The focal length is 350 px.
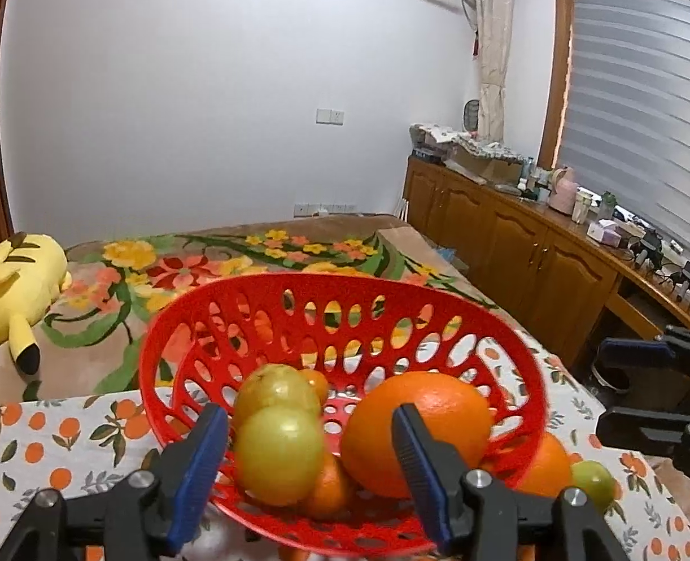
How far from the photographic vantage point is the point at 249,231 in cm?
129.3

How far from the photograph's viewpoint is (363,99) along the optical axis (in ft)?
6.46

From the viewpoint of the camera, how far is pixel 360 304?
31.0 cm

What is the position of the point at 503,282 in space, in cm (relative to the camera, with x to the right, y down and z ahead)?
(81.3, -0.9, 165.1)

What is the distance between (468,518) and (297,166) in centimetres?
214.2

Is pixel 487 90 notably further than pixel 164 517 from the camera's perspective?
Yes

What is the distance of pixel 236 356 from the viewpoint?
25.2cm

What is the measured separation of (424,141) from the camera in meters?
2.12

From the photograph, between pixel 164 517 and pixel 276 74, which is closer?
pixel 164 517

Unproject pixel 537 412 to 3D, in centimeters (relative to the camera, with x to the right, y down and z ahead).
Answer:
(12.1, 7.7, 17.9)

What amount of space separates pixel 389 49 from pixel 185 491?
2.38 meters

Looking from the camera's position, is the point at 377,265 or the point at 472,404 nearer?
the point at 472,404

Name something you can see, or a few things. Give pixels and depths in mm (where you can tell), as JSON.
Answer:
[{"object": "yellow plush toy", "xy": [13, 284]}, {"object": "red perforated basket", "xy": [315, 284], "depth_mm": 301}]

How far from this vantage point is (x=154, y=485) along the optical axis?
0.06m

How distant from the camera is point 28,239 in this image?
669 mm

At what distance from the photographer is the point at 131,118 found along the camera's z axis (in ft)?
4.83

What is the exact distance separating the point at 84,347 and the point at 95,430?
55.7 centimetres

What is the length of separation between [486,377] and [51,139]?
7.142 feet
